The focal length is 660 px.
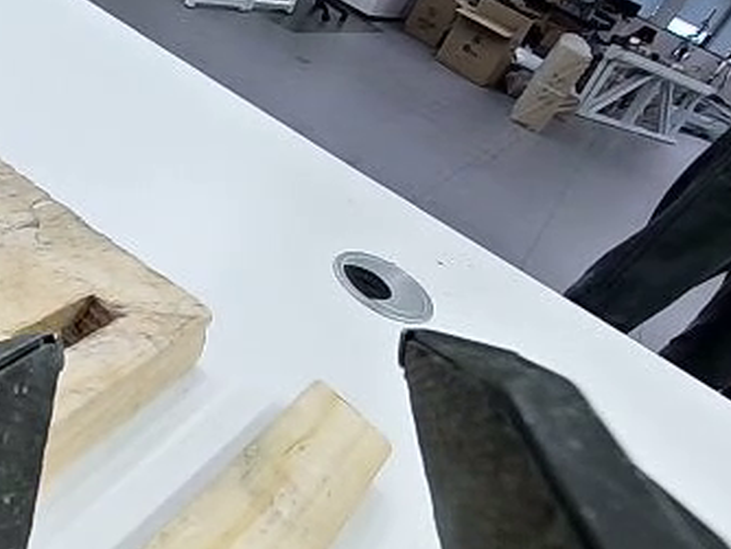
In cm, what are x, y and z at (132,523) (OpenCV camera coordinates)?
(-6.4, 7.0, 17.4)

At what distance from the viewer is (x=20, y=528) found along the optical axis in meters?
0.08

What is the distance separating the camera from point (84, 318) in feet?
0.66

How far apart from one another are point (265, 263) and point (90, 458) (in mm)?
156

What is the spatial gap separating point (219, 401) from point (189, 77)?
32.4cm

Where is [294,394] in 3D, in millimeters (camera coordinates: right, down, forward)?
(-27, 46, 253)

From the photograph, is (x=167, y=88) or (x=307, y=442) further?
(x=167, y=88)

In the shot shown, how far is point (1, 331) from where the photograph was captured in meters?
0.17

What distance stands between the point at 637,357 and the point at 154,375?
0.33 meters

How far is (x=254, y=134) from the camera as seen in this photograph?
0.45 m

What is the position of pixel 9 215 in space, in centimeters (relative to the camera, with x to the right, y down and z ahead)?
(-12.1, -2.1, 21.2)

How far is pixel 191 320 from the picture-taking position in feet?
0.70

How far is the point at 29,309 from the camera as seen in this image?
0.594 ft

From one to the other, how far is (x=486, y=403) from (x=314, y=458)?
0.438 feet

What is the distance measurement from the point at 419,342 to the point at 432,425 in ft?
0.04

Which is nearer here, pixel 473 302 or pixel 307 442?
pixel 307 442

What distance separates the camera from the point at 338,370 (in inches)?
11.01

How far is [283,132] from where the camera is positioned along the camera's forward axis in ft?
1.56

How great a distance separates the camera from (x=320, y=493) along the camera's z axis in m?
0.19

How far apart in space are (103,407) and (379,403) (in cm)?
12.6

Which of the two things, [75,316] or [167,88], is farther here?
[167,88]
